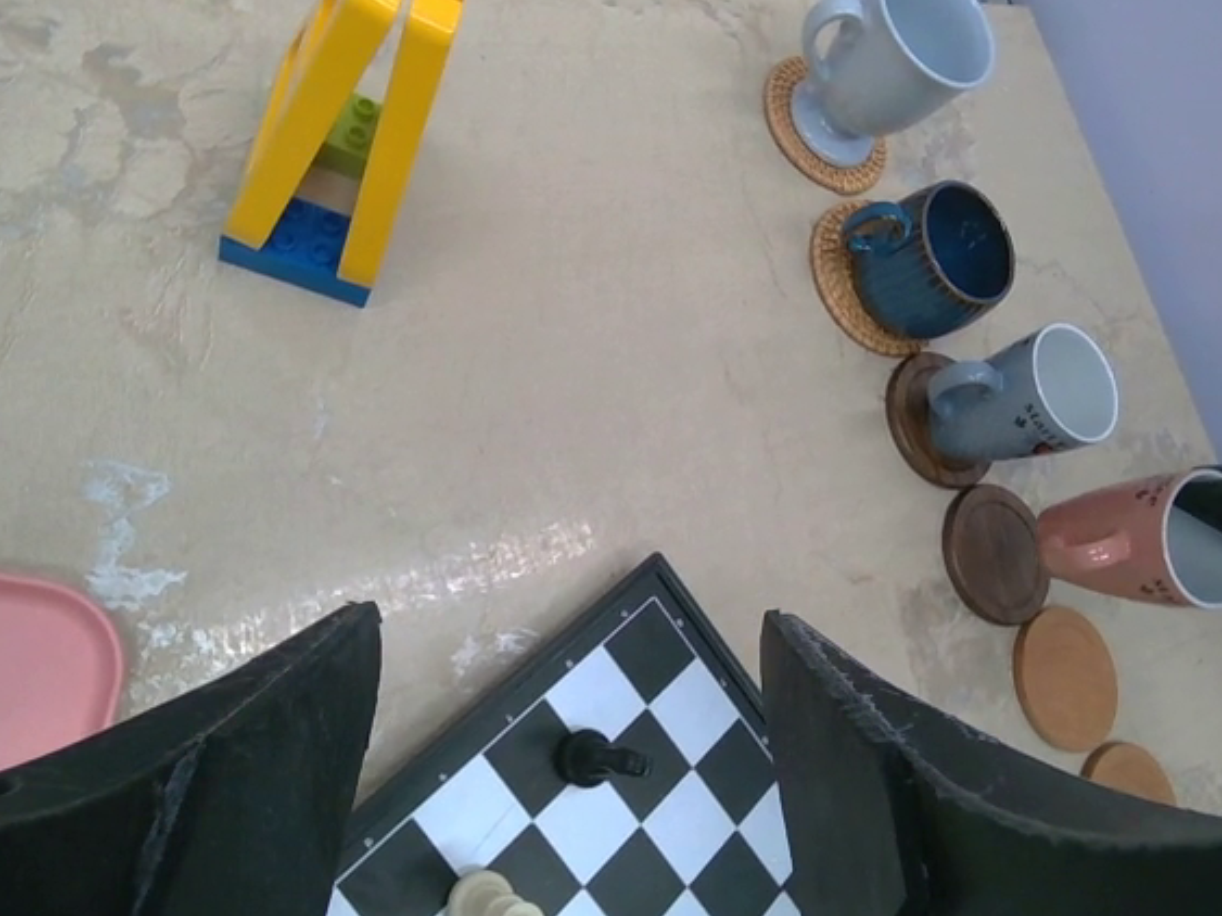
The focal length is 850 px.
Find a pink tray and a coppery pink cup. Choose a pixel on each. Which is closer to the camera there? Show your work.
Pink tray: at (16, 660), depth ≈ 29.5 cm
Coppery pink cup: at (1118, 541), depth ≈ 42.0 cm
Compare the depths: 29.5 < 42.0
Closer to the camera: pink tray
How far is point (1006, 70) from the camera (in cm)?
67.9
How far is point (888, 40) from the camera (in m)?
0.45
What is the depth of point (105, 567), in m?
0.32
